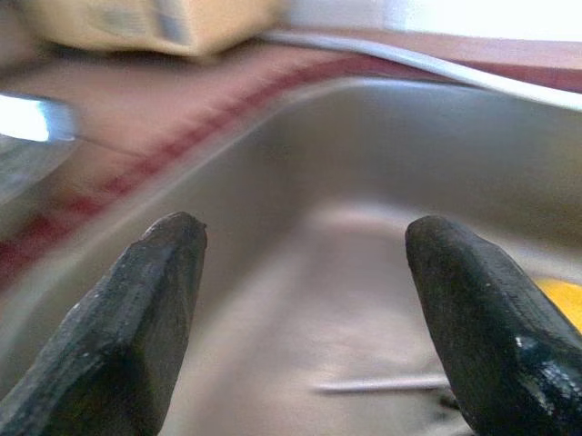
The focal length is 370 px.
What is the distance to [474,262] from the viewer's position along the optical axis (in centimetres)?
7.0

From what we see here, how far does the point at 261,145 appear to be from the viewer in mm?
288

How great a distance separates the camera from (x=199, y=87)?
0.280 m

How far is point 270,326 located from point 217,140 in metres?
0.150

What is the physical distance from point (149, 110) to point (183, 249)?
209 mm

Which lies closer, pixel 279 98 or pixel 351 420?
pixel 351 420

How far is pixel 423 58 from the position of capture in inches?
10.40

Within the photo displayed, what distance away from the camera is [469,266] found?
6.9cm

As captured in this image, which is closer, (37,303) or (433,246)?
(433,246)

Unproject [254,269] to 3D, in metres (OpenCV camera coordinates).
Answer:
(-0.030, 0.049, 0.313)

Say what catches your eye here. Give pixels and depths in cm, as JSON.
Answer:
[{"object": "thin utensil", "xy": [382, 386], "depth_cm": 24.5}]

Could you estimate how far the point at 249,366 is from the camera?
267 millimetres

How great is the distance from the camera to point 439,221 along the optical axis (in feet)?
0.298

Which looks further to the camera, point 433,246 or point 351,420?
point 351,420

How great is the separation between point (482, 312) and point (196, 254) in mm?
64

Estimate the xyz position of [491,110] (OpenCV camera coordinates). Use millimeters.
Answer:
(140, -71, 246)

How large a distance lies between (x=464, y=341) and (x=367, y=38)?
0.323 metres

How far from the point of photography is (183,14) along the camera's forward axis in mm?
271
